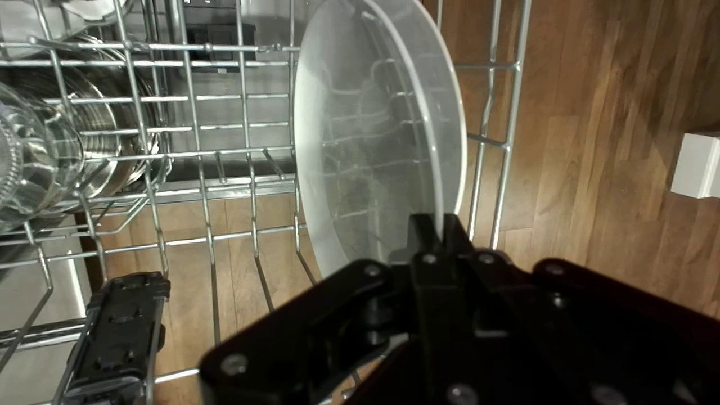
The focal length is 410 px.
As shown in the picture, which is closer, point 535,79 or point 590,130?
point 535,79

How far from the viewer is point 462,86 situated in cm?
108.4

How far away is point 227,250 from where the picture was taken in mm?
1050

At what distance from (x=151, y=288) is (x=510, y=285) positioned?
0.331m

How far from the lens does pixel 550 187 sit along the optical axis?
126.7cm

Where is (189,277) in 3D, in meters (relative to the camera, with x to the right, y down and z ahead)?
(-0.430, 0.185, 1.026)

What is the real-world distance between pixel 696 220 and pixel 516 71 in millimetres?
1694

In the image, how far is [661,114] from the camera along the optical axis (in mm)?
1308

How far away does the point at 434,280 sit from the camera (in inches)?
4.47

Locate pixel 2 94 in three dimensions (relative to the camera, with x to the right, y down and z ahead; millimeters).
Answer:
(-162, -49, 186)

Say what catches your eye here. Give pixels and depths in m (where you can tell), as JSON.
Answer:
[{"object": "wire rack", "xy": [248, 149]}, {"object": "white plate", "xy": [365, 140], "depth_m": 0.251}]

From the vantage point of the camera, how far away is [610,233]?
4.629 feet

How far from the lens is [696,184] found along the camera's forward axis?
1357mm

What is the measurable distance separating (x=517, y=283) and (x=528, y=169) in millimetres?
1206

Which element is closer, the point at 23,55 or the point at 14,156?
the point at 14,156

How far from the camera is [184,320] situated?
1056mm

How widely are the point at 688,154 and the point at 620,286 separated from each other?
1618mm

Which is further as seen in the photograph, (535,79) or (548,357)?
(535,79)
